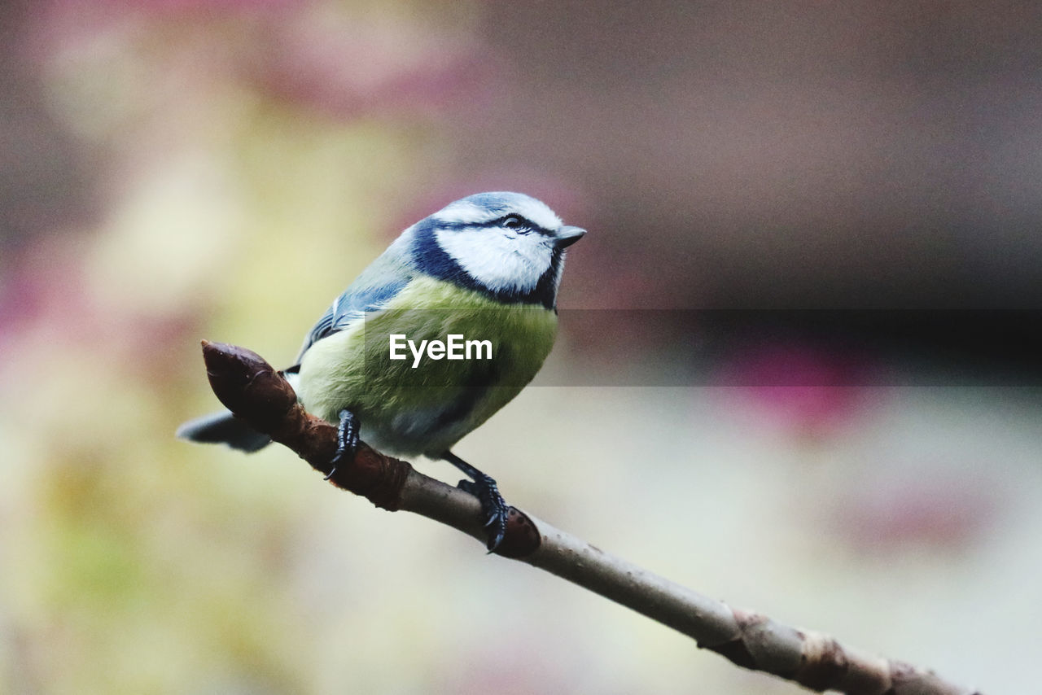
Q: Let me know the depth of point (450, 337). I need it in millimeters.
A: Around 250 millimeters.
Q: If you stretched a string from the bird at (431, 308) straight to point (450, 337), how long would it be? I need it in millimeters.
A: Around 8 millimeters.
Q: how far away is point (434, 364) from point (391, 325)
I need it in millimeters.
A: Around 13 millimeters.
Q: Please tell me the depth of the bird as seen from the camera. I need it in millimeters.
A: Around 254 millimeters.
